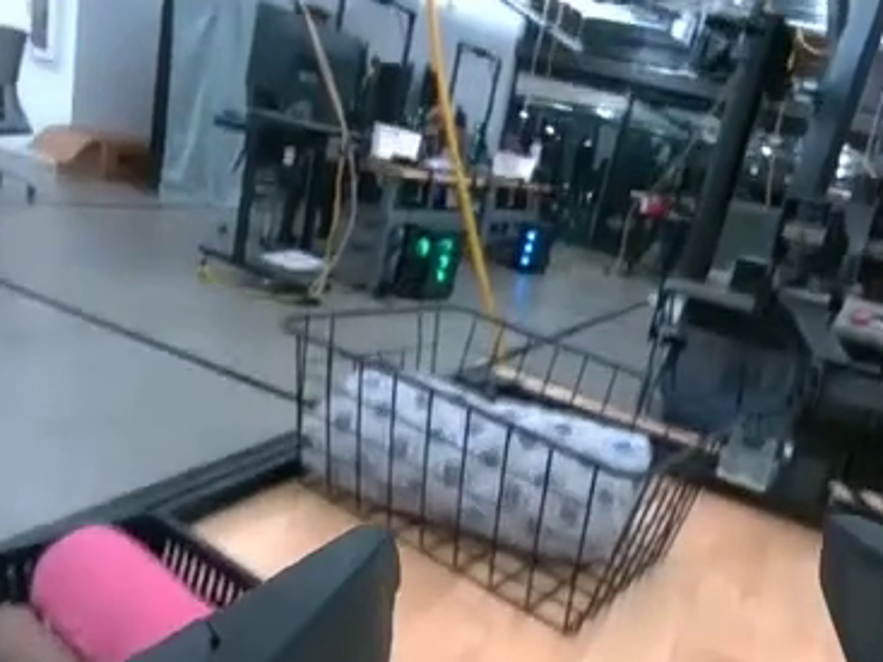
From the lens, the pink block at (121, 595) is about 301 mm away.
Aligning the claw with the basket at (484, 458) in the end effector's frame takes 50 mm to the left and 155 mm down.
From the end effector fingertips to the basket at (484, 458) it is 421 mm.
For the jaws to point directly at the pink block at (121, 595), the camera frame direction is down.
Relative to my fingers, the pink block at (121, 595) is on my left.
